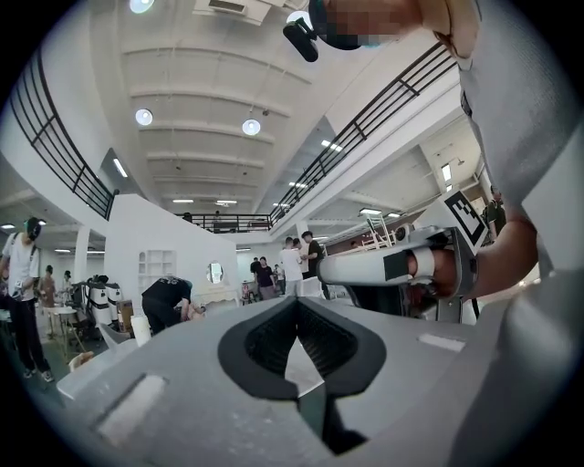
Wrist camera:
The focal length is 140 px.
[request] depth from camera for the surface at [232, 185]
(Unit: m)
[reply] about 7.05 m
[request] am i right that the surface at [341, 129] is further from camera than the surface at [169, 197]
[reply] no
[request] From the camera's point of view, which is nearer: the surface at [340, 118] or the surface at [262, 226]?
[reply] the surface at [340, 118]
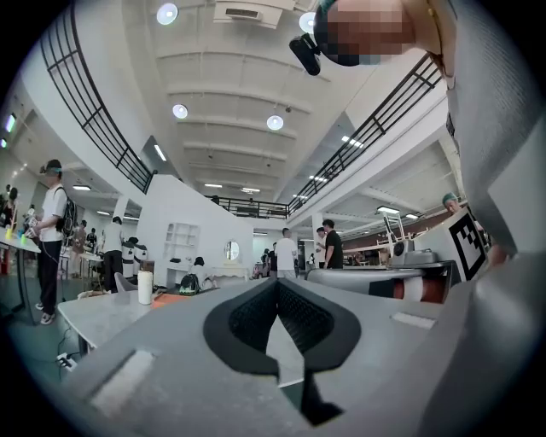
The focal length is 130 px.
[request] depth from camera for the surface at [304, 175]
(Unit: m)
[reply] about 7.58 m
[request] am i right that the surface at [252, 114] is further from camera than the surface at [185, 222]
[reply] yes
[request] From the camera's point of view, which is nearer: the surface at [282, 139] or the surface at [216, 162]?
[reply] the surface at [282, 139]
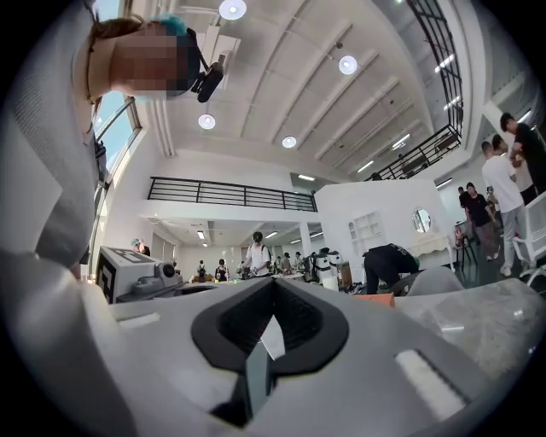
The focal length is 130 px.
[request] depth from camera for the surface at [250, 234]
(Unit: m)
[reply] about 5.65 m
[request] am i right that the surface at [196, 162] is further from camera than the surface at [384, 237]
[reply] yes
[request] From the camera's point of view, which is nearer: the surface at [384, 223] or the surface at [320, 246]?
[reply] the surface at [384, 223]
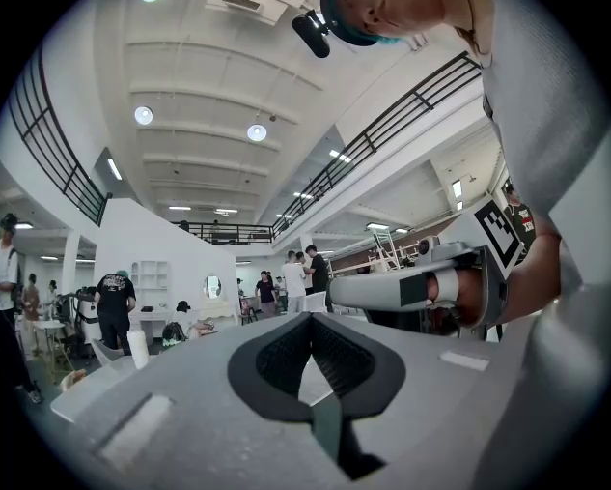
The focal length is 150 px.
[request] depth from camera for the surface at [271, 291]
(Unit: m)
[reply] about 3.57 m
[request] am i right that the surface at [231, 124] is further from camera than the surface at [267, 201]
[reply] no
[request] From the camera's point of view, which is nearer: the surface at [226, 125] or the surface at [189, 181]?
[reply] the surface at [226, 125]
